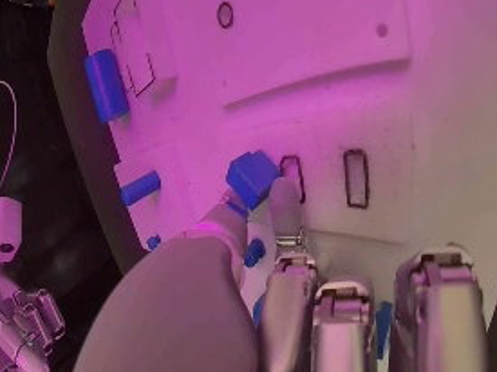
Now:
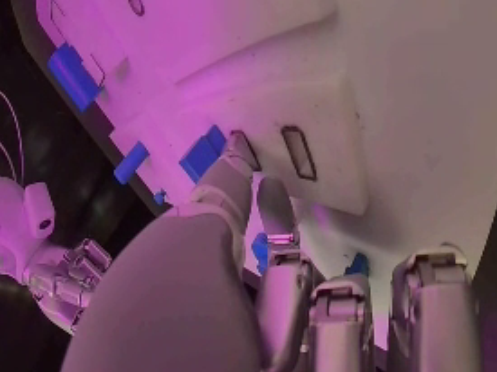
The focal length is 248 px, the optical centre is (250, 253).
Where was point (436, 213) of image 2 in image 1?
[468, 237]
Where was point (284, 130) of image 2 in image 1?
[347, 154]
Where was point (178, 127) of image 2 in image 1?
[206, 161]
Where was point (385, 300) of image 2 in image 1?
hidden
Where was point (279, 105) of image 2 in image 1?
[348, 129]
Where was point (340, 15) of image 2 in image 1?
[413, 63]
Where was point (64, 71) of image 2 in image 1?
[98, 74]
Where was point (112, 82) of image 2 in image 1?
[144, 104]
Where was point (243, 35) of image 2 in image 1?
[333, 60]
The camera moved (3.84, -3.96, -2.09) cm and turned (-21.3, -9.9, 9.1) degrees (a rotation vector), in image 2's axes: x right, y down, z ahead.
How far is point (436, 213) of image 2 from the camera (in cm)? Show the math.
In image 1: (468, 237)
Lens distortion: too large to triangulate
Depth ~ 8.1 cm
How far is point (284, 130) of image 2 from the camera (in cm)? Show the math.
In image 1: (347, 154)
Lens distortion: too large to triangulate
Depth ~ 9.9 cm
